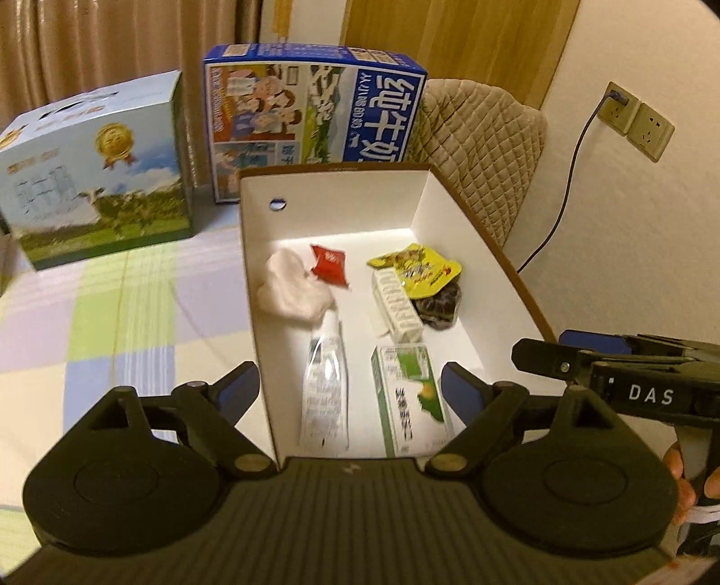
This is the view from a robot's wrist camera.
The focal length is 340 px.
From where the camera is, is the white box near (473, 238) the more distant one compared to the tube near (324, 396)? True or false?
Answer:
True
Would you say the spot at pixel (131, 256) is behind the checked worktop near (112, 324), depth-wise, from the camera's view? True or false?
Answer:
True
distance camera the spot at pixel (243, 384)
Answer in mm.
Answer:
119 mm
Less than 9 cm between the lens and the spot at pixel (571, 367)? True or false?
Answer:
False
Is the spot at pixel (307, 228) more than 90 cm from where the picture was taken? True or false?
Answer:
False
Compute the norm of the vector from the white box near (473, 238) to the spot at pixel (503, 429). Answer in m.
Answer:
0.315 m
